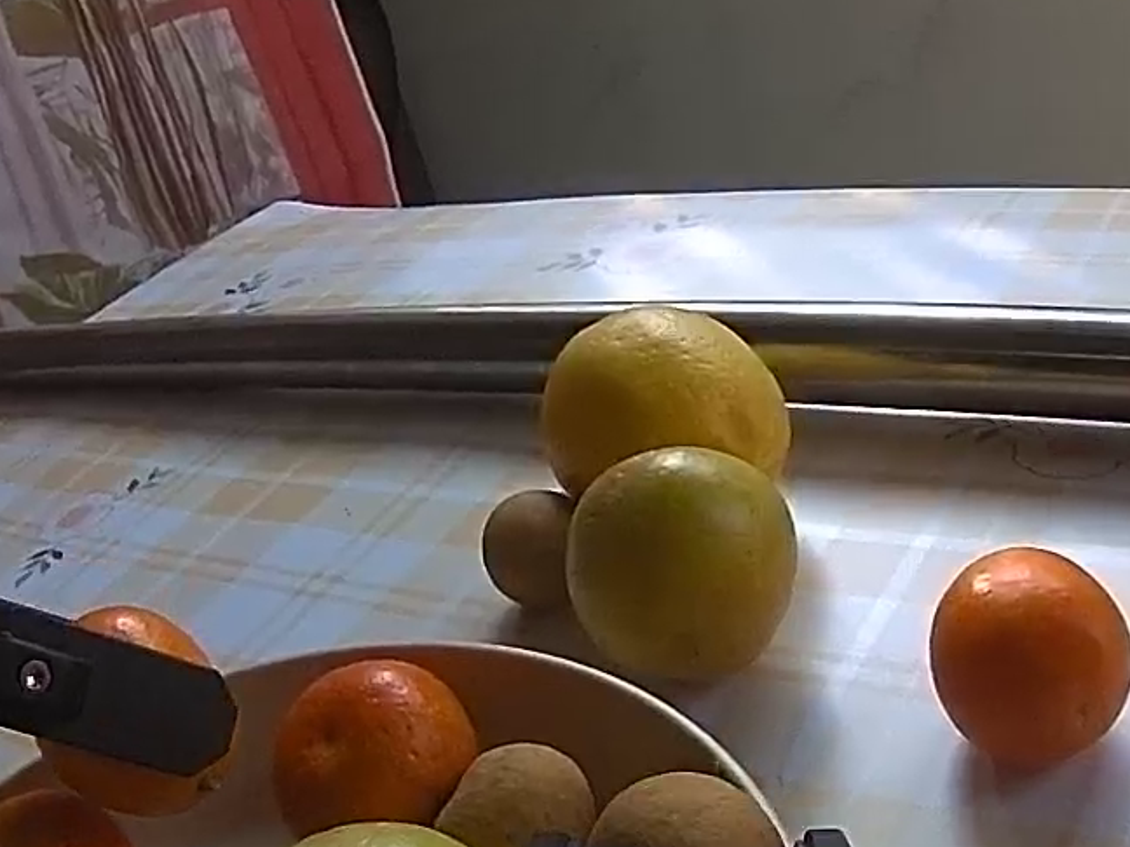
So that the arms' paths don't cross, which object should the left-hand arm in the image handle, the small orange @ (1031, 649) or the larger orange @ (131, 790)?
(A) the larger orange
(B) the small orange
(A) the larger orange
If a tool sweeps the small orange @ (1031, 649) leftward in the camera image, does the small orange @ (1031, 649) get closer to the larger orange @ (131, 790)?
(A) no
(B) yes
(B) yes
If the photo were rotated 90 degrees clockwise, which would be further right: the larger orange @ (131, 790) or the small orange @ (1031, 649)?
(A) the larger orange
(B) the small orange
(B) the small orange
